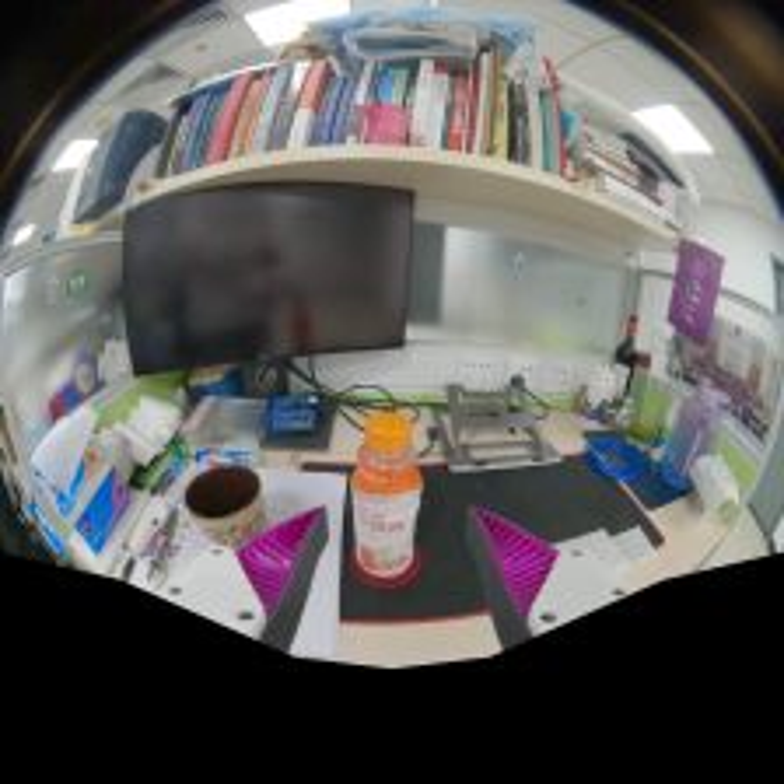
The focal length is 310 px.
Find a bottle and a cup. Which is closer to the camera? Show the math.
Bottle: at (386, 481), depth ≈ 22.8 cm
Cup: at (225, 502), depth ≈ 31.5 cm
Compare the depths: 22.8 < 31.5
Answer: bottle
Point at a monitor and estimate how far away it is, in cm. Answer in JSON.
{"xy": [239, 274], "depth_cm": 44.5}
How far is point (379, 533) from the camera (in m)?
0.25
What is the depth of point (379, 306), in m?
0.57
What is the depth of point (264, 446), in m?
0.53
